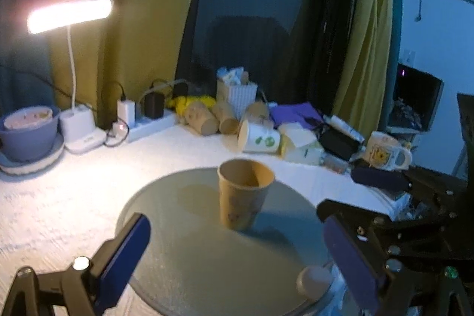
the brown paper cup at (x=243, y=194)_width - 0.062 meters
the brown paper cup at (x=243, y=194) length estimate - 0.100 meters
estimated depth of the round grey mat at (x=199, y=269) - 0.246 meters
